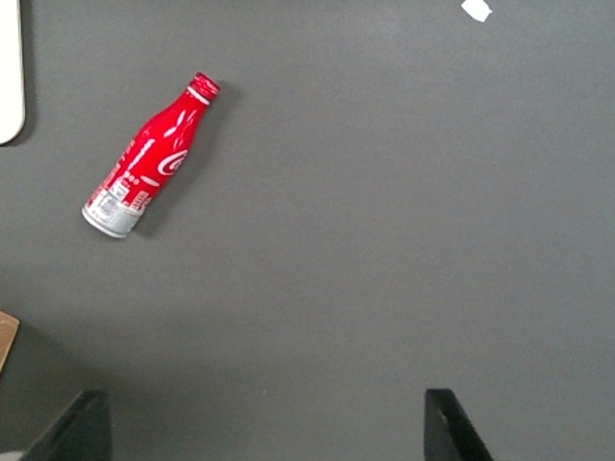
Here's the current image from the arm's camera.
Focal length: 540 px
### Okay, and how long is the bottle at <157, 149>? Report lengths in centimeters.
18.7 cm.

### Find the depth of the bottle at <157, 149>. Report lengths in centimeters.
51.3 cm.

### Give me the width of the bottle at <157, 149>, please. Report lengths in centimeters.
4.9 cm.

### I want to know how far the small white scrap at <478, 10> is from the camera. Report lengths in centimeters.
55.3 cm.

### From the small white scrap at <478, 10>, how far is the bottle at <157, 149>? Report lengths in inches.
14.1 in.

